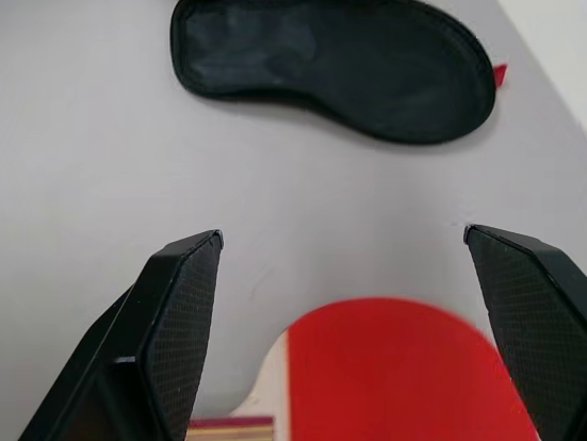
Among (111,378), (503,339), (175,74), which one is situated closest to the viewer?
(111,378)

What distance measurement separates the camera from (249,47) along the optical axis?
0.320 m

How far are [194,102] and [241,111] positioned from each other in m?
0.032

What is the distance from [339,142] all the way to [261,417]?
18.8 cm

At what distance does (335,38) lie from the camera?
343 mm

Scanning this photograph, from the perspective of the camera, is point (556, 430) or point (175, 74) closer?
point (556, 430)

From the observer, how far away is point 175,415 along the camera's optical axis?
0.071 meters

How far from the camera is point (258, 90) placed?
294mm

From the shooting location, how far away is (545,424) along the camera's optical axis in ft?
0.235

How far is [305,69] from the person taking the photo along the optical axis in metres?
0.322

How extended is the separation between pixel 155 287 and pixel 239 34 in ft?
0.974

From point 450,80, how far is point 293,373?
10.69 inches

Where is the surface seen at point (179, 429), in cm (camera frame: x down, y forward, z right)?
(3.6, 7.3, -1.9)

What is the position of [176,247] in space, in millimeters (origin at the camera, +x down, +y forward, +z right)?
(6, 87, -24)

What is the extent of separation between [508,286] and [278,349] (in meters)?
0.151

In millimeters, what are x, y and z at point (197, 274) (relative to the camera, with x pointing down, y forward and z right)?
(11, 85, -19)

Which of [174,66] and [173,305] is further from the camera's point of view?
[174,66]

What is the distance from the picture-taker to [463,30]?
366mm

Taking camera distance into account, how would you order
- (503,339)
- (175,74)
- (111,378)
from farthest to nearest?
(175,74)
(503,339)
(111,378)

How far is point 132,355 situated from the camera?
0.060 metres

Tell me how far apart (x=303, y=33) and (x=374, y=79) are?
0.070m

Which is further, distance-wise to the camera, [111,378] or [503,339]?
[503,339]

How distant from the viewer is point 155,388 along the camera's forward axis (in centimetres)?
6.4
